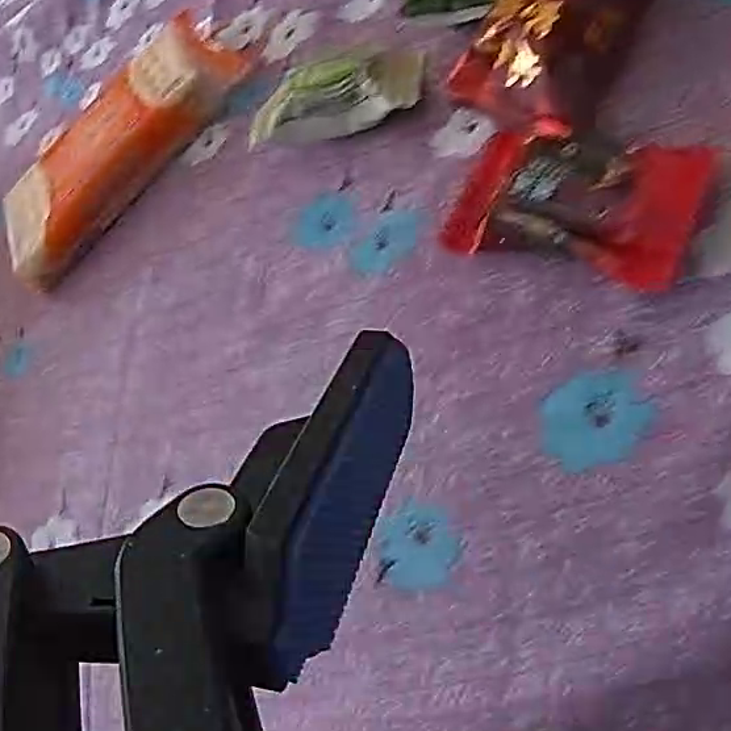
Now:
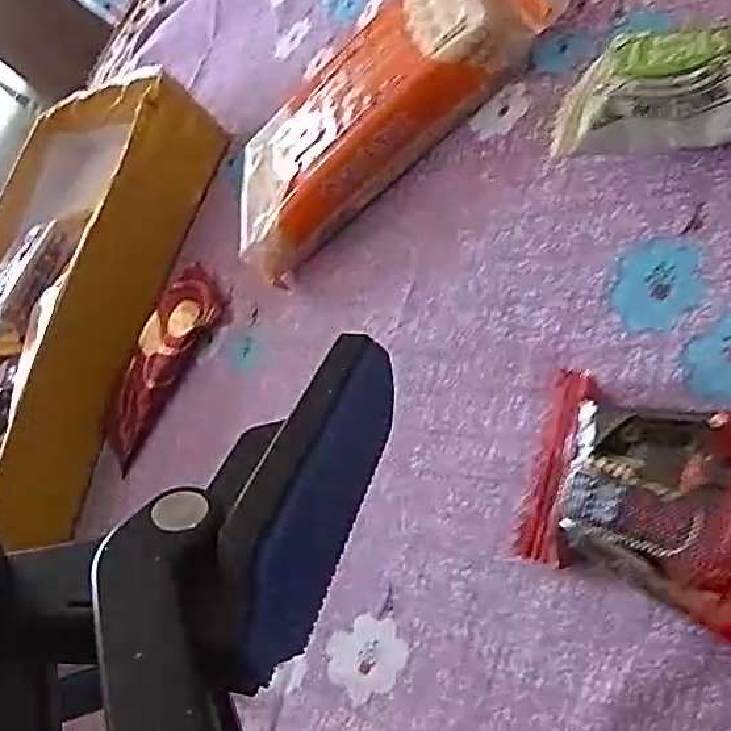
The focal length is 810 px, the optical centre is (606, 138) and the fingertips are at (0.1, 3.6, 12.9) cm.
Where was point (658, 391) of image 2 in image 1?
[333, 280]
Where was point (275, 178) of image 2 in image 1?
[36, 211]
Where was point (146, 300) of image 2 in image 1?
out of view
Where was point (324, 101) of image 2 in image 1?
[67, 154]
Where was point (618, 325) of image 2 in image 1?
[303, 252]
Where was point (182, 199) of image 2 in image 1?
out of view
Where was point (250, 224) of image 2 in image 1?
[19, 248]
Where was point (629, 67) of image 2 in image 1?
[298, 85]
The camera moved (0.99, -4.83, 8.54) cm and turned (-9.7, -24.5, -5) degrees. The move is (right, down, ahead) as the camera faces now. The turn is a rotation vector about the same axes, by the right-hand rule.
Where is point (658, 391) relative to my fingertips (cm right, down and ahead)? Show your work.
Same point in image 1: (333, 280)
Lens distortion: noticeable, but triangulation still works here
Without the rotation = (333, 280) rotated by (9.7, 24.5, 5) degrees = (686, 128)
Parallax in y = 128 - 391 = -263 px
Pixels from centre = 128 - 138 = -10 px
Depth = (focal length * move down - pixels from centre * move ahead) / parallax = (810 * (-4.83) - (-10) * 8.54) / (-263) = (-3912.3 - (-85.4)) / (-263) = -3826.9 / (-263) = 14.6 cm
Right of the camera ≈ 1.0 cm
Down from the camera ≈ 4.7 cm
Offset = (right, down, depth) - fingertips = (1.0, 4.7, 14.6) - (0.1, 3.6, 12.9) = (0.9, 1.1, 1.7) cm
If I closed now, would that point be between the fingertips? maybe
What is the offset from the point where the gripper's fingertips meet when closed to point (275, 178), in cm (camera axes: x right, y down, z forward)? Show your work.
Same point in image 1: (36, 211)
Lens distortion: too large to triangulate
Depth by eye ≈ 24.2 cm
Right of the camera ≈ -10.5 cm
Down from the camera ≈ 1.3 cm
Offset = (right, down, depth) - fingertips = (-10.5, 1.3, 24.2) - (0.1, 3.6, 12.9) = (-10.6, -2.3, 11.3) cm
If I closed now, would that point be between the fingertips? no
